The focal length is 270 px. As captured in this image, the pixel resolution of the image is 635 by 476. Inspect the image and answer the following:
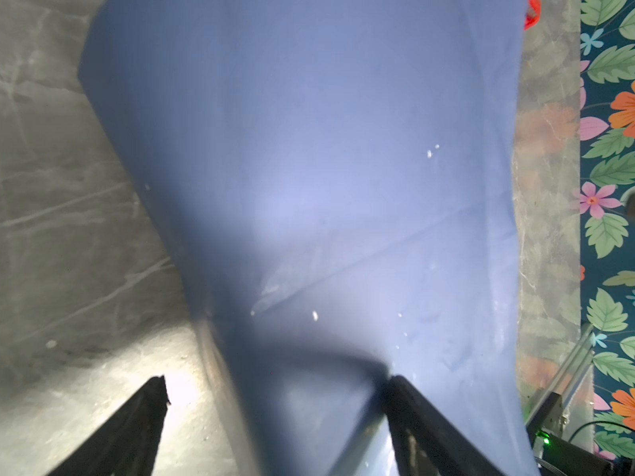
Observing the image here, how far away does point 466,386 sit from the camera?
12.7cm

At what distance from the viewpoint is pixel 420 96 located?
81 millimetres

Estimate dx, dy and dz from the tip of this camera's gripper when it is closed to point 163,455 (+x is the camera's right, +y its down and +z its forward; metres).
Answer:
(-0.059, 0.047, 0.026)

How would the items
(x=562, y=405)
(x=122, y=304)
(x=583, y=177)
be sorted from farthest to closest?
(x=583, y=177), (x=562, y=405), (x=122, y=304)

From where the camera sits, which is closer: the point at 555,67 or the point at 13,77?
the point at 13,77

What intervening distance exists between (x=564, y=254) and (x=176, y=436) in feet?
1.965

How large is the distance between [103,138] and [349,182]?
0.337 ft

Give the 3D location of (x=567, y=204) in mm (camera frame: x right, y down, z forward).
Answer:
(397, -50, 499)

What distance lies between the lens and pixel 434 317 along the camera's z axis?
107 millimetres

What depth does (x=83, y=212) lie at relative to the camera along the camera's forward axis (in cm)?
9.5

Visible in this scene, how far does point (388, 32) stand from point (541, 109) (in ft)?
1.439

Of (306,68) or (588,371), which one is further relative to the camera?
(588,371)

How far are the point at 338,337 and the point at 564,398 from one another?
2.065 ft

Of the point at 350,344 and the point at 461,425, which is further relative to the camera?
the point at 461,425

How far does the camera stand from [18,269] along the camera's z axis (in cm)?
8.3

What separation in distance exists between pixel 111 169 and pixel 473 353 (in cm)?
17.2

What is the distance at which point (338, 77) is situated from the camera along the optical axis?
6.1 centimetres

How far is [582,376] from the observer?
56.9cm

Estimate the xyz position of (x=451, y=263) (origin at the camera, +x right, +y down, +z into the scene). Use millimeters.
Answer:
(49, 9, 108)

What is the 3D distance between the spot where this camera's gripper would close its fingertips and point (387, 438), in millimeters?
39

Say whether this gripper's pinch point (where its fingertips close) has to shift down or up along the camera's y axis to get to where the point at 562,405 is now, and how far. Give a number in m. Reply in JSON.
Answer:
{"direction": "down", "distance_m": 0.190}

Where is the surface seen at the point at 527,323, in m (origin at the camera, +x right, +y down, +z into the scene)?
(0.281, 0.110, 0.411)

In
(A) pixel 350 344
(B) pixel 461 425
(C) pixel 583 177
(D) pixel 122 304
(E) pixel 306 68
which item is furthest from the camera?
(C) pixel 583 177

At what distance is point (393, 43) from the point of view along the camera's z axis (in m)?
0.071

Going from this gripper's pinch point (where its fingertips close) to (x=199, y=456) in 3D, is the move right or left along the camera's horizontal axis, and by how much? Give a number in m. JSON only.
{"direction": "left", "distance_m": 0.045}

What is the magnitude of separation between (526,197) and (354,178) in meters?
0.410

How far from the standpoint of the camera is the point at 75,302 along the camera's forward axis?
0.094 metres
